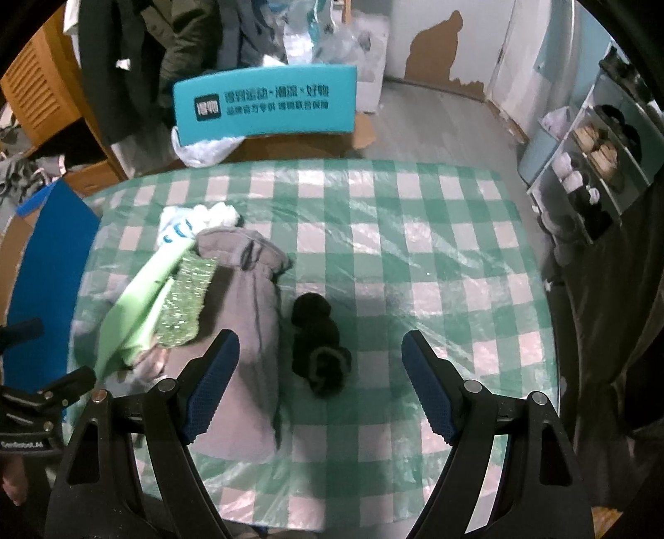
### If I'm looking through this camera, how far away is the spot at pixel (202, 87)? Use a full sentence.
Relative to the camera, the spot at pixel (202, 87) sits at a depth of 34.0cm.

### Would you say the spot at pixel (425, 189) or the spot at pixel (396, 292) is farther from the camera? Use a full sentence.
For the spot at pixel (425, 189) versus the spot at pixel (396, 292), the deeper object is the spot at pixel (425, 189).

### What's the z-distance of the spot at pixel (326, 252) from the camera? Use a full sentence.
The range from the camera to the spot at pixel (326, 252) is 26.9cm.

